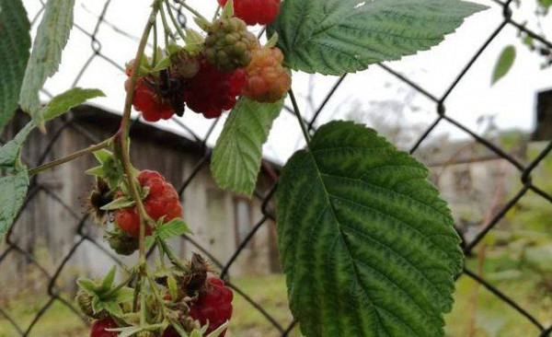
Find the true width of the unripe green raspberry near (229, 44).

The width of the unripe green raspberry near (229, 44) is 0.6in.

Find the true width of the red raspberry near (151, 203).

The width of the red raspberry near (151, 203) is 0.7in.

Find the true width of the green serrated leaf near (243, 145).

The width of the green serrated leaf near (243, 145) is 0.6in.

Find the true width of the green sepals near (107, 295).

The width of the green sepals near (107, 295) is 0.6in.

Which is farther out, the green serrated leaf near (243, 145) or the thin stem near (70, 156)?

Between the green serrated leaf near (243, 145) and the thin stem near (70, 156), the one lying at greater depth is the green serrated leaf.

